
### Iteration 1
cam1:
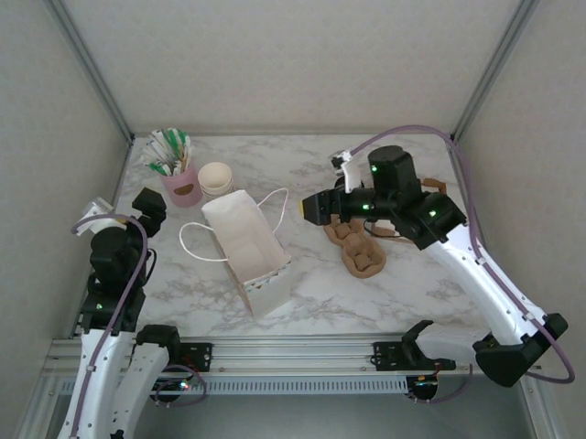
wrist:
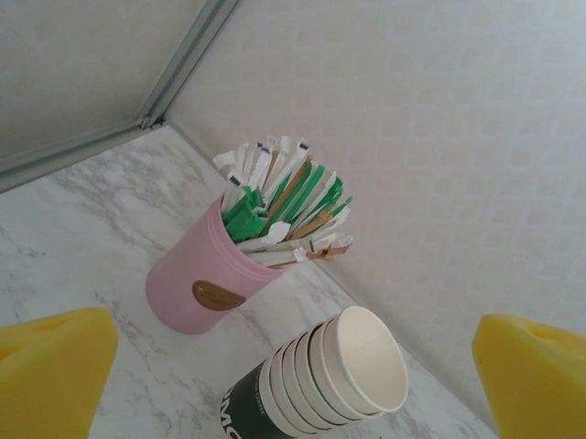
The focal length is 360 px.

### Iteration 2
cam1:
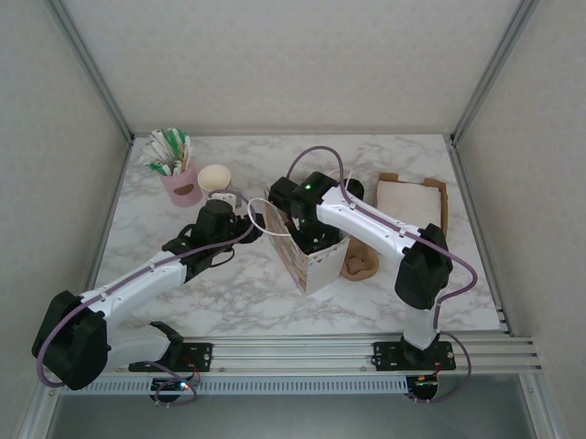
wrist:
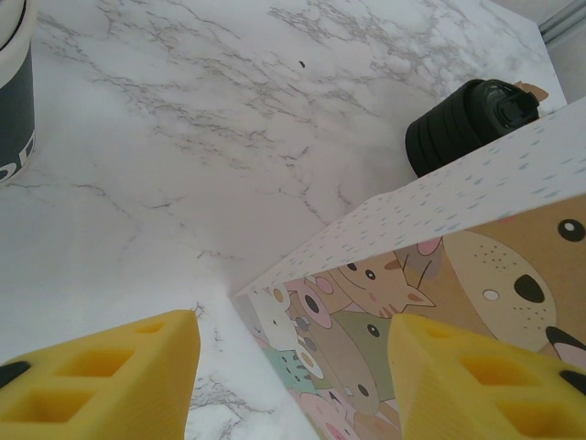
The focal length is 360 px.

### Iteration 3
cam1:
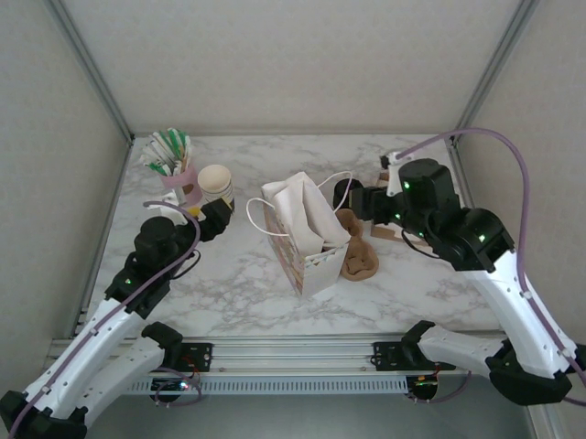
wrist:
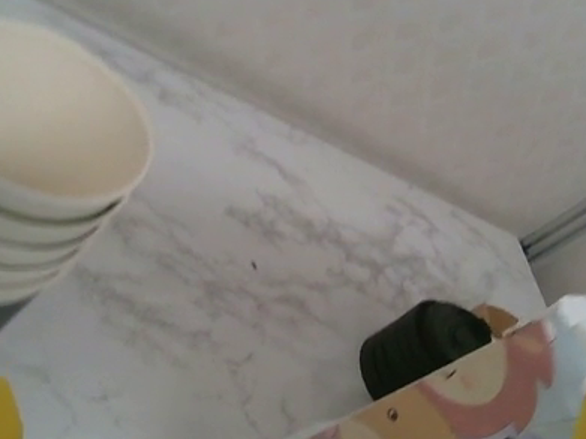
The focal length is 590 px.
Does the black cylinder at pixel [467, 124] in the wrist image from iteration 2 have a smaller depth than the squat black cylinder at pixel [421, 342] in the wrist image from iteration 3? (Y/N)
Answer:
Y
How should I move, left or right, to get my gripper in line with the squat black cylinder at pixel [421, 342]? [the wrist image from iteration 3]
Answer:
right
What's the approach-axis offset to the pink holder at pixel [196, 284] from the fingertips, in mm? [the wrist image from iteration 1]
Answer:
211
